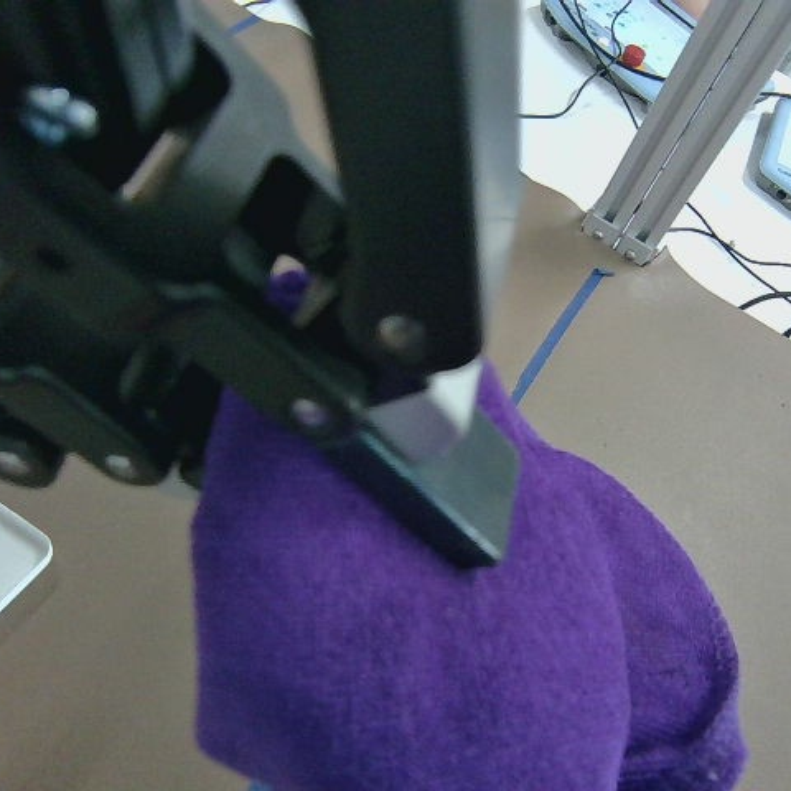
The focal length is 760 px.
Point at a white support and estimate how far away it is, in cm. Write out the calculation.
Location: (732, 53)
Opposite edges: (663, 91), (729, 134)
Size in the image = √((729 - 663)² + (134 - 91)²) = 79 px
Real size ≈ 5.8 cm
Depth = focal length × real size / size in the image = 760 × 5.8 / 79 = 55.8 cm
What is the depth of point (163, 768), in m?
0.364
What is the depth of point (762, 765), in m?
0.449
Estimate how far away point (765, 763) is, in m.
0.450
